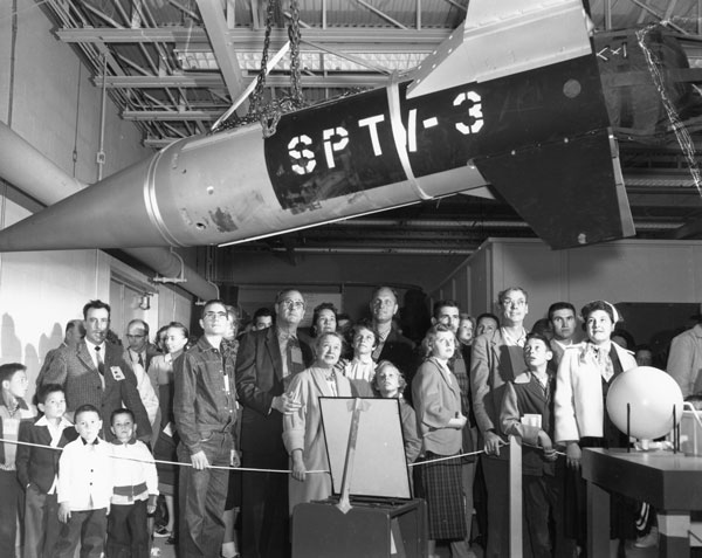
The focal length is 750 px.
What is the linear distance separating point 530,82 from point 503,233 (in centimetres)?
1139

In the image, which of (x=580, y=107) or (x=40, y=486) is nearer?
(x=580, y=107)

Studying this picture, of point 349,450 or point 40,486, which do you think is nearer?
point 349,450

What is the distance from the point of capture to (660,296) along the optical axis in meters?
7.75

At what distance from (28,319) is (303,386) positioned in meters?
2.55

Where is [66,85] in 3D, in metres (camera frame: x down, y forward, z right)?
(-1.62, 6.32, -2.40)

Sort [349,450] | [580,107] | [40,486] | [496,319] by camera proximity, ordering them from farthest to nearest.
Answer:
[496,319], [40,486], [349,450], [580,107]

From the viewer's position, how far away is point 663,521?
2.08 meters

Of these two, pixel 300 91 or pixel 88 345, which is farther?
pixel 88 345

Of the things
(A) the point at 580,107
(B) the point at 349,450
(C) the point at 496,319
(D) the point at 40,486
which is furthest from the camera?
(C) the point at 496,319

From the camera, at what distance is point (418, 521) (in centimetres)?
297

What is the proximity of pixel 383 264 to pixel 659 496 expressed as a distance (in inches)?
511

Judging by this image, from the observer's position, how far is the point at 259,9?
591 centimetres

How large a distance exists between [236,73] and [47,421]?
3.18 meters

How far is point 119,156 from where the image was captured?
796cm

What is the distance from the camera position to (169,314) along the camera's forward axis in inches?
422

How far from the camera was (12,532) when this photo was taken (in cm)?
373

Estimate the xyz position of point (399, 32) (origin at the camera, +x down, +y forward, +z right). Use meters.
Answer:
(-1.89, 5.77, 0.37)

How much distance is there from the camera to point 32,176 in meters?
4.65

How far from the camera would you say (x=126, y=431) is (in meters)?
4.07

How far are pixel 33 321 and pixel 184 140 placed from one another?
330 cm

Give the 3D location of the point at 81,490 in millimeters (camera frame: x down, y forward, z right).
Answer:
(1035, 3676, -1318)

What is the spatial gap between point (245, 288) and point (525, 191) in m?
12.9
